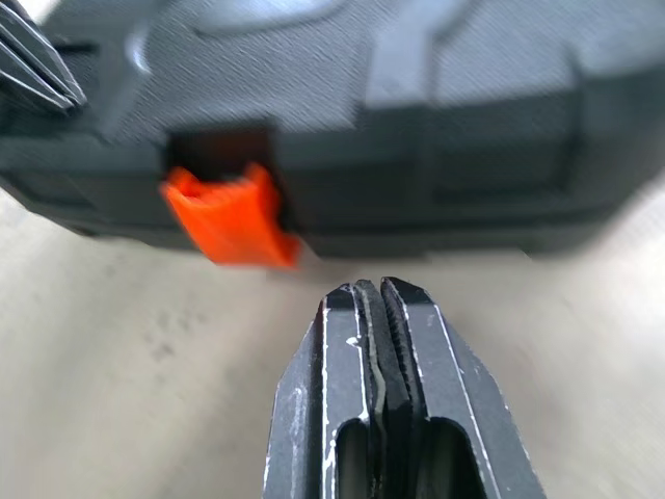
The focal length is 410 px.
Can you tell how far the latch seen at (229, 218) is from the camera? Measure in cm. Reply in plain English. The distance between the lens and the latch seen at (229, 218) is 11.1cm.
Depth comparison between the spot at (68, 32) and the spot at (613, 306): which is farther? Reply in plain English. Given the spot at (68, 32) and the spot at (613, 306), the farther one from the lens is the spot at (68, 32).
The spot at (569, 23) nearer to the lens than the spot at (21, 345)? yep
